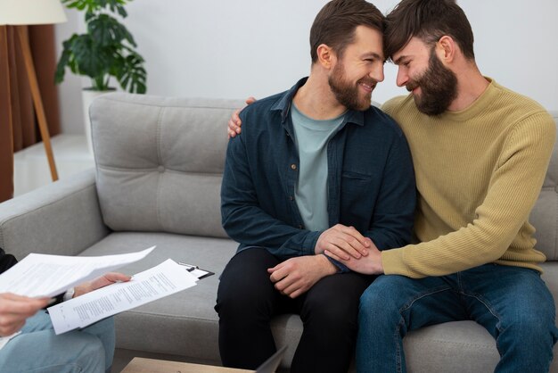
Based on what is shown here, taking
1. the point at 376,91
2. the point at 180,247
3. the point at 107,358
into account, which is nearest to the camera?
the point at 107,358

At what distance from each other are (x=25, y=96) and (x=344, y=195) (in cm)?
228

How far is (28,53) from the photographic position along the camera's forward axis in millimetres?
3209

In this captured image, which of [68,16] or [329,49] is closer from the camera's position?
[329,49]

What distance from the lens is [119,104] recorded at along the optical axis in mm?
2512

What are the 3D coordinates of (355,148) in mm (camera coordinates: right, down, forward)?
(209, -104, 2020)

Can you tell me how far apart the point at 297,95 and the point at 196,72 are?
1.60 metres

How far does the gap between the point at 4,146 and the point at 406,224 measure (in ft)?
6.99

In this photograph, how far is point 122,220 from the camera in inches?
100

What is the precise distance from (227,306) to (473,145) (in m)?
0.75

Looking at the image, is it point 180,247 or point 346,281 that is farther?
point 180,247

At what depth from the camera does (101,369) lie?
1.58 meters

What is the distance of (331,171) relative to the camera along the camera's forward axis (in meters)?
2.01

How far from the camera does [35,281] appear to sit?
1.43 m

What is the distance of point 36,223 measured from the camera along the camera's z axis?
2268 millimetres

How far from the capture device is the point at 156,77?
3664mm

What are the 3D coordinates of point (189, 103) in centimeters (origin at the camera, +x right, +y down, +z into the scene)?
(-30, -28, 250)

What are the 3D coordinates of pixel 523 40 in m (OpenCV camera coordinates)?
(1.06, -0.63, 3.19)

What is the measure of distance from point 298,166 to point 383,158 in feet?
0.77

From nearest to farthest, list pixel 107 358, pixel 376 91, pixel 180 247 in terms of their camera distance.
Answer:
1. pixel 107 358
2. pixel 180 247
3. pixel 376 91

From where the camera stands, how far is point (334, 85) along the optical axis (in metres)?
2.00

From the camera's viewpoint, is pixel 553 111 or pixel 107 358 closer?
pixel 107 358

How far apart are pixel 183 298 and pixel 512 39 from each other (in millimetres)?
1965
